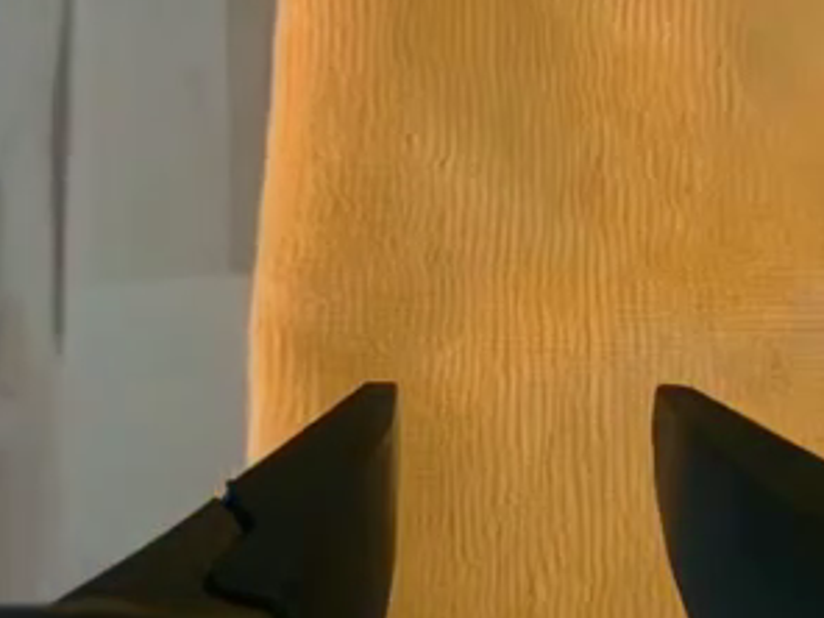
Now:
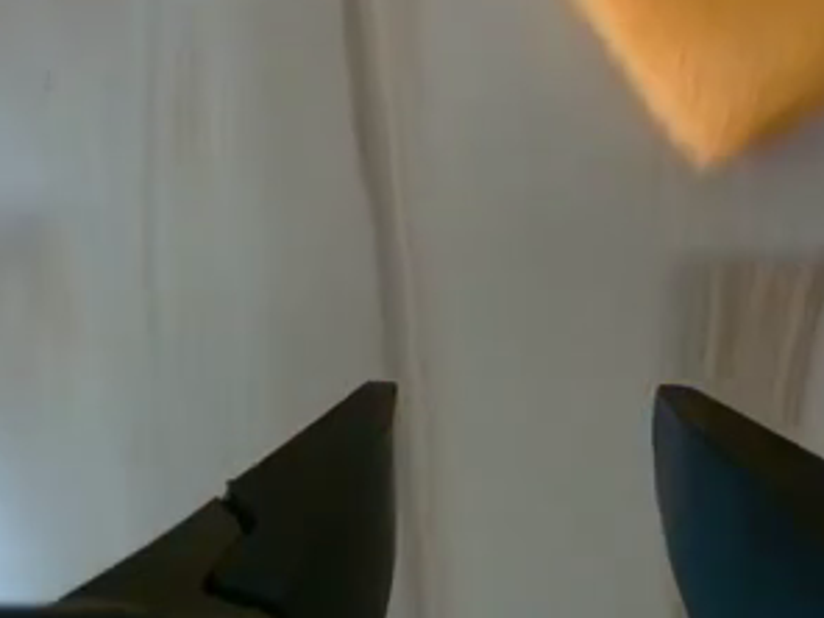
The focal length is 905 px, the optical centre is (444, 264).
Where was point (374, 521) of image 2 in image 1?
on the gripper
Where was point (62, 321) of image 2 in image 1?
out of view
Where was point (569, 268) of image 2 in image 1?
out of view
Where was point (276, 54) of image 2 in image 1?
out of view
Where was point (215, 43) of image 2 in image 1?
out of view
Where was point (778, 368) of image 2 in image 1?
out of view
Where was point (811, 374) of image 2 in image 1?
out of view
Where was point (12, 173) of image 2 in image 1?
out of view
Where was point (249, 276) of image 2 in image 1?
out of view
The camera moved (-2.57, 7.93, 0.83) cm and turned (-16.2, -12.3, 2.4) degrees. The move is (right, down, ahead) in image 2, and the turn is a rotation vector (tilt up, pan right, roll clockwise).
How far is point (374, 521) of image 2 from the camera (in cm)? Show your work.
In image 1: it moves with the camera, so can't triangulate
Estimated depth ~ 8.7 cm
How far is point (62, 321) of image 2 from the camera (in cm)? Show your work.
In image 1: out of view, so can't triangulate
Estimated depth ~ 21.6 cm
